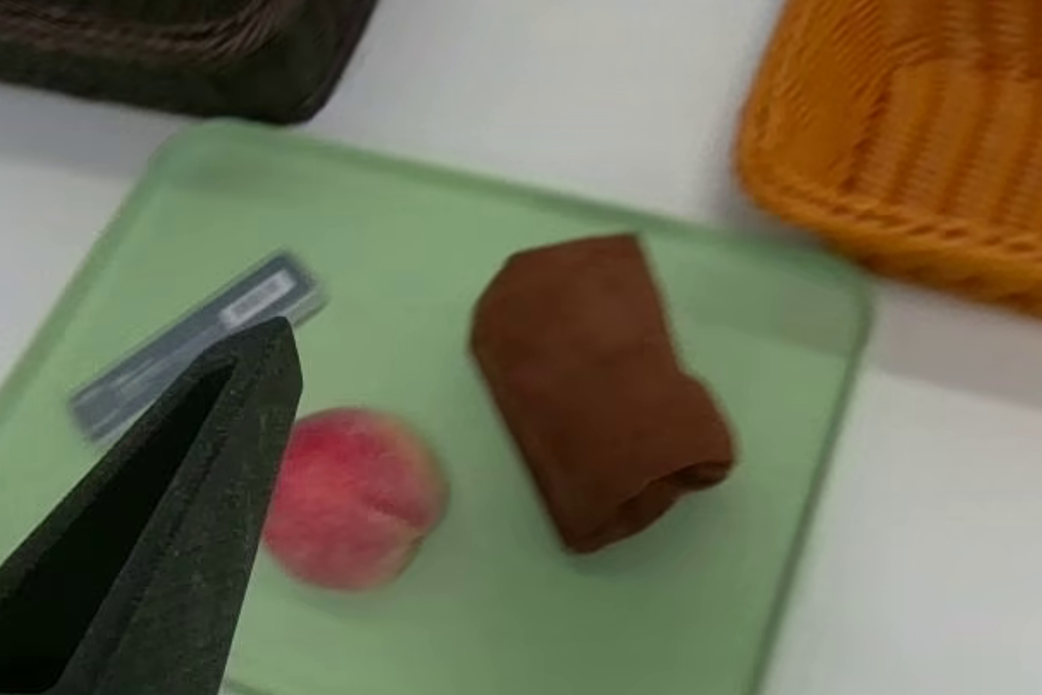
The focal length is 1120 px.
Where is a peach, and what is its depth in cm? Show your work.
Pixel: (353, 496)
Edge pixels: (335, 590), (381, 414)
Apparent size = √((381 - 335)² + (590 - 414)²) = 182 px
Real size ≈ 7.0 cm
Distance = focal length × real size / apparent size = 1120 × 7.0 / 182 = 43.1 cm
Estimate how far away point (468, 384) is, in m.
0.50
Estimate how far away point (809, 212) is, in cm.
42.2
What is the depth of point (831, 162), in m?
0.50
